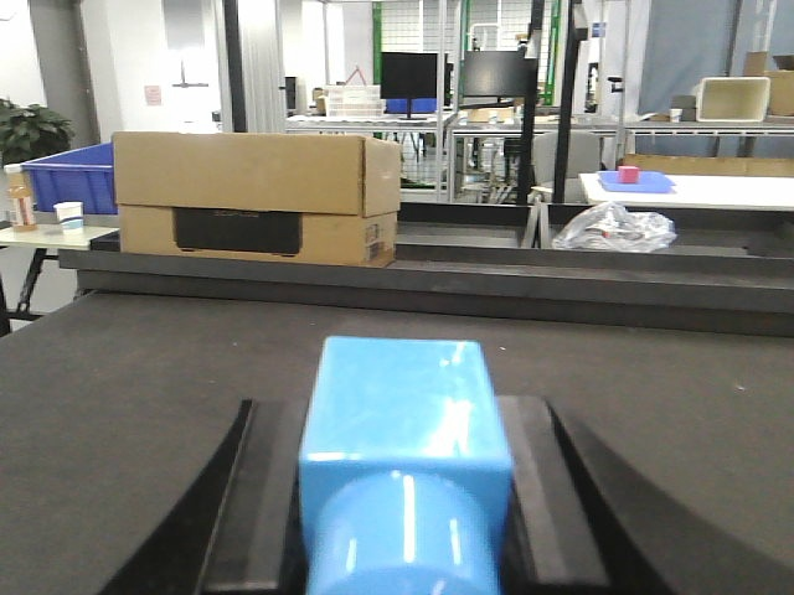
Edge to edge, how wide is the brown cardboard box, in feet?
0.7 feet wide.

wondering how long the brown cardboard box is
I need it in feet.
I make the brown cardboard box about 1.6 feet.

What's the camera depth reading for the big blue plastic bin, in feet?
Approximately 5.7 feet.

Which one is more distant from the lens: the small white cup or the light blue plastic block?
The farther one is the small white cup.

